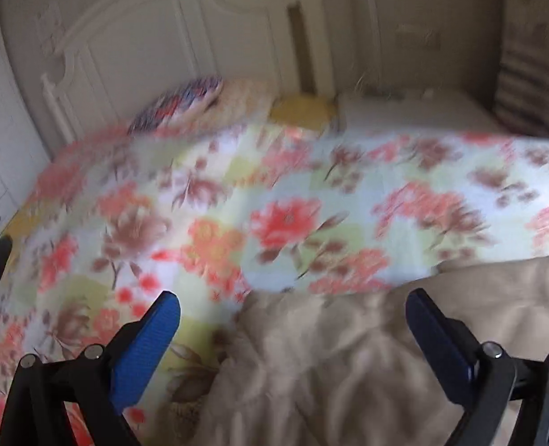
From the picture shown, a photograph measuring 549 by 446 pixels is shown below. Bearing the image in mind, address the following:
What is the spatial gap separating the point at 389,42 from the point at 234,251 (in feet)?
3.102

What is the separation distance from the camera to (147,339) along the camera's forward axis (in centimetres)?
8.2

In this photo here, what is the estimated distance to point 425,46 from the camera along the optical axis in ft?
2.418

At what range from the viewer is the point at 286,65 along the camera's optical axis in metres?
0.884

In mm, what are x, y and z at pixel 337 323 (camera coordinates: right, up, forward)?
(42, -68, 175)

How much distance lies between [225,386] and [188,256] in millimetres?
130

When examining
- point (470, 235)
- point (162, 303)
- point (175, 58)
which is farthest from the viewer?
point (175, 58)

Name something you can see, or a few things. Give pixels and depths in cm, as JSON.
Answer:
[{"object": "quilted coat", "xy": [405, 391], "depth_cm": 12.9}]

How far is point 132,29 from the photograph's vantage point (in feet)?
2.685

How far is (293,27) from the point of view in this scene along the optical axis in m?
0.780

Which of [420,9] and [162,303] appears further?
[420,9]

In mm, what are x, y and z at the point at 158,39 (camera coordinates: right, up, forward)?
(-481, 726, 853)

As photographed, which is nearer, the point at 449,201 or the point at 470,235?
the point at 470,235

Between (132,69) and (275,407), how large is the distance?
4.245ft

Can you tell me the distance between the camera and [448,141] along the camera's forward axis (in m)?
0.328

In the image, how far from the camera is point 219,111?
0.758 m

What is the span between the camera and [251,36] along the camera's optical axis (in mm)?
822

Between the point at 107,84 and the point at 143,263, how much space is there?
124.3cm
